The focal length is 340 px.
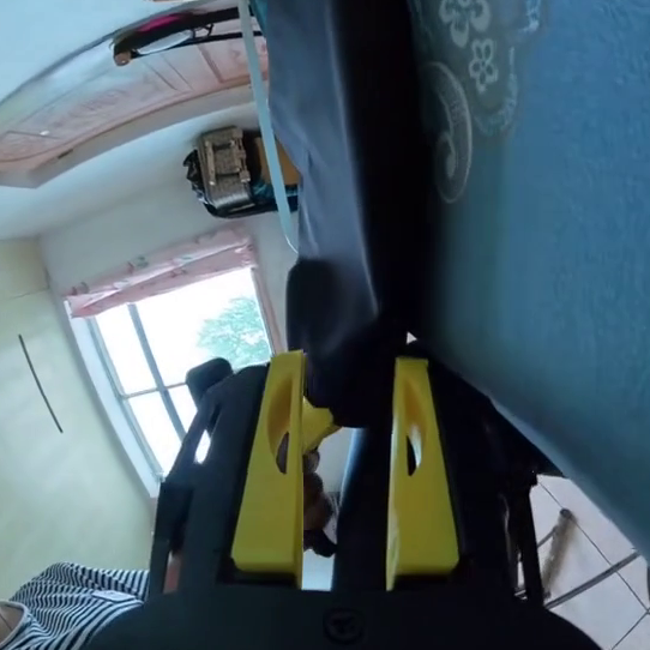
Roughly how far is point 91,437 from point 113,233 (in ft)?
7.759

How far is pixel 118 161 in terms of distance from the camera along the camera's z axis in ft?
7.367

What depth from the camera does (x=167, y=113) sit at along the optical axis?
1.954m

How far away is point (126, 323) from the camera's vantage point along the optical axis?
364.3 cm

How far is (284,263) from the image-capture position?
3.372 meters

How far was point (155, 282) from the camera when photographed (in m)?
3.430

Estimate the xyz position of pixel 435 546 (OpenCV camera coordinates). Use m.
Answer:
(0.022, 0.044, 0.057)

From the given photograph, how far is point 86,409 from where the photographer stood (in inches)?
135.77

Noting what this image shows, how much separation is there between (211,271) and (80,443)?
8.231ft

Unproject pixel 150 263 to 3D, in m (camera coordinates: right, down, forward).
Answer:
(-1.848, -0.686, 3.338)

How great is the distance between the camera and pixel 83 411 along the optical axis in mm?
3389

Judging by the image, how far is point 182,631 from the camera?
0.037 m

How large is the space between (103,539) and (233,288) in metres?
3.321

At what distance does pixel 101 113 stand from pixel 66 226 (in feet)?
7.074

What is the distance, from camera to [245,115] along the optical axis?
2210 millimetres

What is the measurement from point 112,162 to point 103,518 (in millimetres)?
3745

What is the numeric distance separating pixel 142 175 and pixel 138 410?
282.9 cm

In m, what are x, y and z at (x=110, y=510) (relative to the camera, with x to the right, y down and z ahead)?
(-2.682, 2.161, 3.278)
